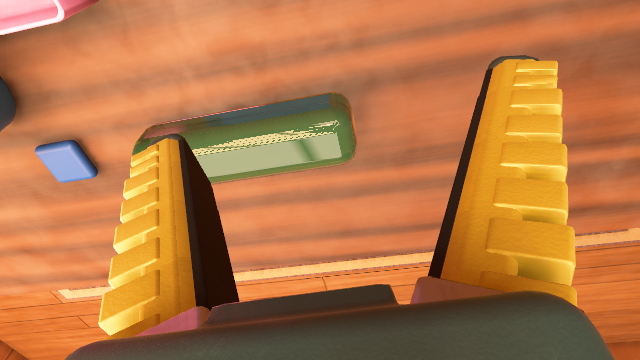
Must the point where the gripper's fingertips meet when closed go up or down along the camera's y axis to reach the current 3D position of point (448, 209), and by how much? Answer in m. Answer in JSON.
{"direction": "down", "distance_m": 0.024}

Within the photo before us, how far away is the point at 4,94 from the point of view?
0.302 m

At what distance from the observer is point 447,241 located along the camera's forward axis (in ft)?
0.234

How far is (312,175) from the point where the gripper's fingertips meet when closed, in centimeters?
21.9

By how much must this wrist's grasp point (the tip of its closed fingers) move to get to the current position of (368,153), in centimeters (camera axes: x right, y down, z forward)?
(4.0, -0.6, 20.0)

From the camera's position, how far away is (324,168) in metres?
0.351

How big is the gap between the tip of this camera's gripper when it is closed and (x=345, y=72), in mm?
167

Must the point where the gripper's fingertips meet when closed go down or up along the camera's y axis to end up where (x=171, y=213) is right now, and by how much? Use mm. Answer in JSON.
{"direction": "down", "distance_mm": 27}

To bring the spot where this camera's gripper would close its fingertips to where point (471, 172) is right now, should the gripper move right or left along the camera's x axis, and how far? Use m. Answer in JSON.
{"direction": "right", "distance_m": 0.029}

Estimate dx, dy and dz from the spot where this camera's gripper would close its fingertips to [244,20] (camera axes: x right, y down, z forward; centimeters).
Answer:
(-5.9, -9.7, 13.1)

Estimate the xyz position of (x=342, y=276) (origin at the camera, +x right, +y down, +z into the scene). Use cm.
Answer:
(10.3, 44.2, 171.4)

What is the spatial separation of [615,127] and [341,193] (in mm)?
240

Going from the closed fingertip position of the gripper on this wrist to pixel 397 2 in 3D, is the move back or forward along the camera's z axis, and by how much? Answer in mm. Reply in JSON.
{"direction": "forward", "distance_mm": 120}

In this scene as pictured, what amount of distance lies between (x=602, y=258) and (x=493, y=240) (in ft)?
6.326

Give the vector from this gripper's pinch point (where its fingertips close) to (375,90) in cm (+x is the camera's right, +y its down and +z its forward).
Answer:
(4.0, -5.4, 16.1)

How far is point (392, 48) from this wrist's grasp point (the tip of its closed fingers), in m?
0.169

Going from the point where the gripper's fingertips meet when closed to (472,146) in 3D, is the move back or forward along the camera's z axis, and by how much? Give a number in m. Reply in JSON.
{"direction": "back", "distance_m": 0.048}

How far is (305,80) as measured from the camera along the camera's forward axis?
0.297 m

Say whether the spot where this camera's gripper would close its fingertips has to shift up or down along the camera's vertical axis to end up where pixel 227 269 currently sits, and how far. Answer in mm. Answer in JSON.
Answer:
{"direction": "down", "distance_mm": 44}

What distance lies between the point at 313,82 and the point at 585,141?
0.240 metres
